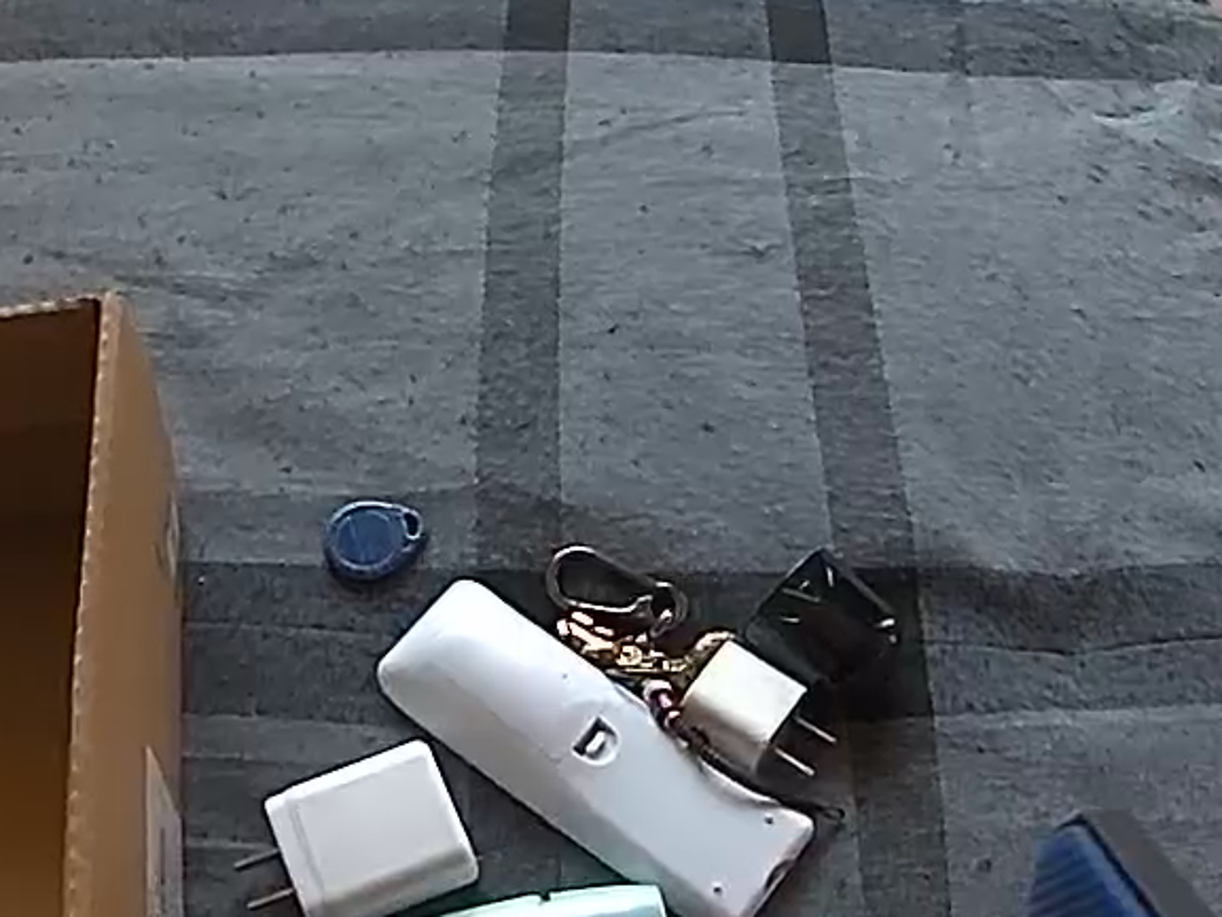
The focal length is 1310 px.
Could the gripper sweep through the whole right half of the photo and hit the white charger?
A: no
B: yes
A
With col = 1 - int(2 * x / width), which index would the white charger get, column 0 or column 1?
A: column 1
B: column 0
A
